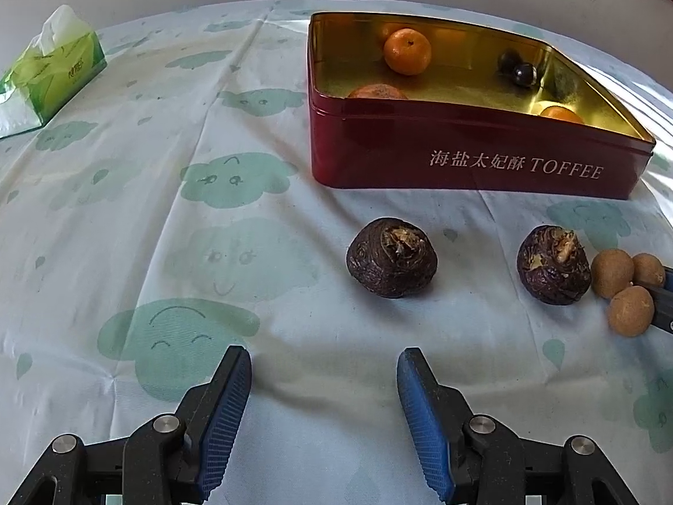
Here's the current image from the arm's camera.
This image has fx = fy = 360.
Tallying items from right to left across the image, does the green tissue pack get tallied before the dark wrinkled fruit at <393, 259>?
Answer:
no
If the image were spun half a turn in its own plane, would the small dark fruit at <525, 73> lie to the right or left of the dark wrinkled fruit at <393, 259>?
Answer:
left
After a left-right flip of the picture, where would the small dark fruit at <525, 73> sit relative to the green tissue pack: left or right?
Answer:
left
